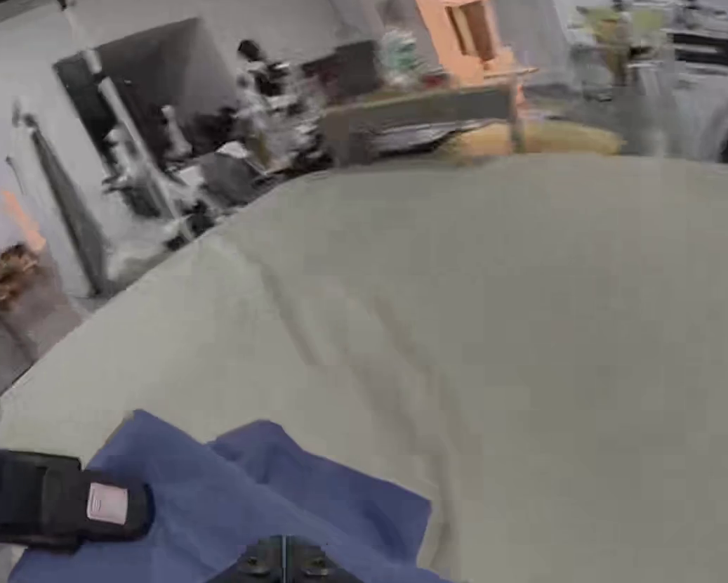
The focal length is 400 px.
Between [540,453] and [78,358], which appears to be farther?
[78,358]

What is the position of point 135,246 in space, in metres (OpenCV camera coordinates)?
(-1.918, -0.450, 3.044)

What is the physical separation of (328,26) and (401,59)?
5219 millimetres

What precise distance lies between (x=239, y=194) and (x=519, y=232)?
1.74 m

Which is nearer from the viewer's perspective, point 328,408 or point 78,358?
point 328,408

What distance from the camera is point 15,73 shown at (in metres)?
2.50

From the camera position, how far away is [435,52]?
538.7cm

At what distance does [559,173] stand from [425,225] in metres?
0.33

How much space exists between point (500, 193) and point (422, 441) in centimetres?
53.8

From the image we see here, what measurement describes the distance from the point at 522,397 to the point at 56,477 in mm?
315

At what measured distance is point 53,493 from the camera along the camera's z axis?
14.2 centimetres

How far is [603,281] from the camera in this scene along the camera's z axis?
387 mm

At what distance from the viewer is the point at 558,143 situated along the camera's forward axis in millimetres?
1458

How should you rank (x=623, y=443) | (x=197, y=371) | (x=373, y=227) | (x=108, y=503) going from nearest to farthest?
1. (x=108, y=503)
2. (x=623, y=443)
3. (x=197, y=371)
4. (x=373, y=227)

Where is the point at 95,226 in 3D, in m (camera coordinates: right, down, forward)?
(-2.471, -0.721, 3.172)

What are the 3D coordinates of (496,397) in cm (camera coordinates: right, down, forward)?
(10.4, 7.7, 29.3)

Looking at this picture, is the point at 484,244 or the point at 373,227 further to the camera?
the point at 373,227

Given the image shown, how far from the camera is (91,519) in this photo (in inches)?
5.79

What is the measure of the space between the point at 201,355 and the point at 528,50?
6.11 m

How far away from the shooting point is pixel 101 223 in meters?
3.20

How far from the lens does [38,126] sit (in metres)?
2.69

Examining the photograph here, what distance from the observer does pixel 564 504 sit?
0.666 feet

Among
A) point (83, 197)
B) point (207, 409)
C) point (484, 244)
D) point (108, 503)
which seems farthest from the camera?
point (83, 197)
